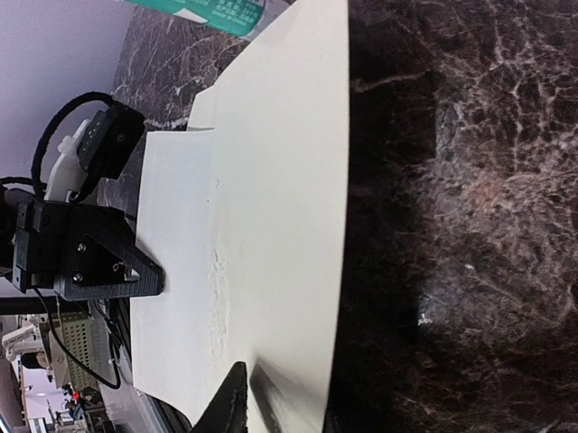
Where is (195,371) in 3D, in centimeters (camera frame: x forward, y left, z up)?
(16.6, 5.1, -9.3)

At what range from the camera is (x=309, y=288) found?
0.073 metres

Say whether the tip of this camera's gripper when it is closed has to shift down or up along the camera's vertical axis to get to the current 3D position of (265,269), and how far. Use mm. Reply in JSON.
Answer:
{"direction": "up", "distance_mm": 36}

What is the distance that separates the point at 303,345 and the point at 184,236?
11.3 centimetres

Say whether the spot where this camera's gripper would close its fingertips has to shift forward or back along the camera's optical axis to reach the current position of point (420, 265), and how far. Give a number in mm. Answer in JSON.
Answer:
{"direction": "back", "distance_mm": 20}

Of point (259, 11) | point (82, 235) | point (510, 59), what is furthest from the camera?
point (82, 235)

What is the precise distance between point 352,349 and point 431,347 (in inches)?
1.03

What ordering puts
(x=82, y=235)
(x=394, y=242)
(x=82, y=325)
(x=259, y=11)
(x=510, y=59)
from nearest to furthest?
(x=510, y=59) < (x=394, y=242) < (x=259, y=11) < (x=82, y=235) < (x=82, y=325)

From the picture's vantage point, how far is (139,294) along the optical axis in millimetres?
177

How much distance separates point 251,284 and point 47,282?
174 mm

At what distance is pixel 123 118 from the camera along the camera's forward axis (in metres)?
0.186

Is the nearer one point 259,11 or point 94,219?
point 259,11

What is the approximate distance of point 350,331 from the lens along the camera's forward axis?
0.089 meters

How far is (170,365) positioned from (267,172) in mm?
155

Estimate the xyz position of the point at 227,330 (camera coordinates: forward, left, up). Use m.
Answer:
(0.126, 0.023, -0.049)

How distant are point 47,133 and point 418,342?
0.221 metres

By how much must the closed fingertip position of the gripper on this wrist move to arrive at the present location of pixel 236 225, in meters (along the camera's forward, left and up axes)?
(0.024, 0.017, 0.049)

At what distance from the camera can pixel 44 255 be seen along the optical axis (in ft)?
0.543

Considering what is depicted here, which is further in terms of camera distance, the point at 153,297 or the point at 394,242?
the point at 153,297

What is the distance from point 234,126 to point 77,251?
0.468 feet

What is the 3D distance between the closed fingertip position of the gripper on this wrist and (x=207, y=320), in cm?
7.1

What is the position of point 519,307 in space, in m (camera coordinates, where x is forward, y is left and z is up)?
(0.053, -0.053, -0.020)

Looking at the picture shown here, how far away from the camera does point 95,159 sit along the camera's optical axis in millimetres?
185

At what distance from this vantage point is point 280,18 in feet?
0.290

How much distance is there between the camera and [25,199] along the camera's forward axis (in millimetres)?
159

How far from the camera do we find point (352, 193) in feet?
0.295

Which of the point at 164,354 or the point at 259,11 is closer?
the point at 259,11
